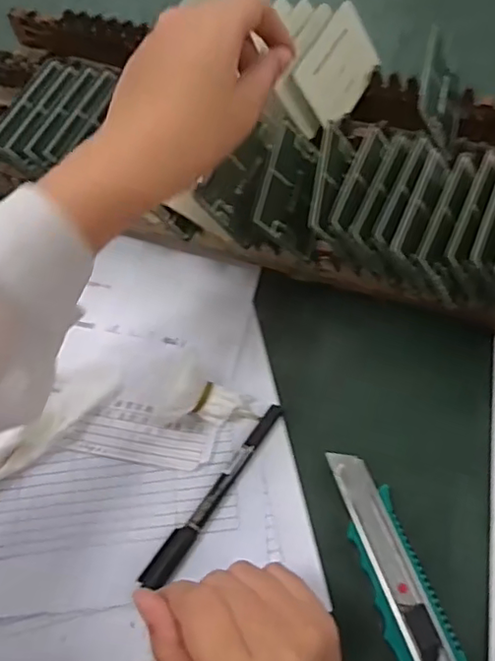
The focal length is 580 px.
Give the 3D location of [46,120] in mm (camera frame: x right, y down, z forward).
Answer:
(-134, -141, 409)

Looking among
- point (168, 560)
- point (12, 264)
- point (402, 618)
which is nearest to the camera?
point (12, 264)

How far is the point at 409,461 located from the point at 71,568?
223 mm

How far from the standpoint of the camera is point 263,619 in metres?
0.25

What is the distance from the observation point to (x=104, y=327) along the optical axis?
430mm

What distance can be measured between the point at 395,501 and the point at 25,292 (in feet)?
0.81

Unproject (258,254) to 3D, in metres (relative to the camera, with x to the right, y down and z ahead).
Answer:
(0.008, -0.051, 0.400)

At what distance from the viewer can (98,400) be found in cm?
40.2

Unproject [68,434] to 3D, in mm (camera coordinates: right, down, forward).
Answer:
(-119, 70, 394)

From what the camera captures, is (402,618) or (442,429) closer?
(402,618)

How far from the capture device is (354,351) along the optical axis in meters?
0.40

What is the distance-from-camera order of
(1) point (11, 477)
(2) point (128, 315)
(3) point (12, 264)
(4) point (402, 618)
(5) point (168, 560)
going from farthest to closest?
(2) point (128, 315)
(1) point (11, 477)
(5) point (168, 560)
(4) point (402, 618)
(3) point (12, 264)

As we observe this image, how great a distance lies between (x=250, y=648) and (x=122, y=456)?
0.17 meters

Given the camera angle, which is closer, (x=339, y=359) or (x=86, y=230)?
(x=86, y=230)

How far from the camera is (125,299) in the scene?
0.44 m

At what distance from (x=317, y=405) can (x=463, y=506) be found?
111 mm

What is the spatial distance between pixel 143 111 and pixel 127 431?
0.675 ft

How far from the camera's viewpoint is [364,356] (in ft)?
1.30

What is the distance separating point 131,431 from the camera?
1.284ft

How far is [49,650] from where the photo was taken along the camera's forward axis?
1.113ft

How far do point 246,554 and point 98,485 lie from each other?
0.11m

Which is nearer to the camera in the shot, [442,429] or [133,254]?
[442,429]

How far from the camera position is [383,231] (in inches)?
13.13
